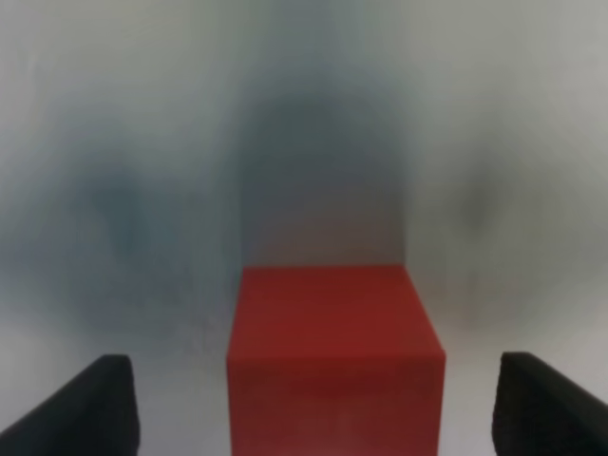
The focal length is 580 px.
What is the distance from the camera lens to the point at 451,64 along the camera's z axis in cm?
13.5

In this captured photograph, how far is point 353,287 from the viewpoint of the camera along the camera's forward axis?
140 mm

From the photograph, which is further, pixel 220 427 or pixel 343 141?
pixel 220 427

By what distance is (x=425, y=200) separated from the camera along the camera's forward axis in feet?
0.48

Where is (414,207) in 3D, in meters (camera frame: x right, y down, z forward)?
(0.028, -0.004, 0.147)

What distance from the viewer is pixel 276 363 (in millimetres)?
111

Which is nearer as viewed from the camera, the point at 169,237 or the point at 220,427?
the point at 169,237

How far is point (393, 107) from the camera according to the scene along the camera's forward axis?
0.454 ft

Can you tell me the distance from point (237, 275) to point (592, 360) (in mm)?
101

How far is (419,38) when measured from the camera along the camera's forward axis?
0.13 metres

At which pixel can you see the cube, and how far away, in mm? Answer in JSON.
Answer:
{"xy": [334, 356], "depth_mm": 110}

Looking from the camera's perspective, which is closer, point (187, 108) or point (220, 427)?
point (187, 108)

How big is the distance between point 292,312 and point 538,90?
77 mm

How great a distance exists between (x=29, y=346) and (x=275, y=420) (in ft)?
0.28

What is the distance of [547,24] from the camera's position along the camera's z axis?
13.2 cm

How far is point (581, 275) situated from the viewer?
152 millimetres

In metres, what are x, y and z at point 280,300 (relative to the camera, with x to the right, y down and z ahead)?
(-0.005, 0.017, 0.133)

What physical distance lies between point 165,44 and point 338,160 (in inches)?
1.91
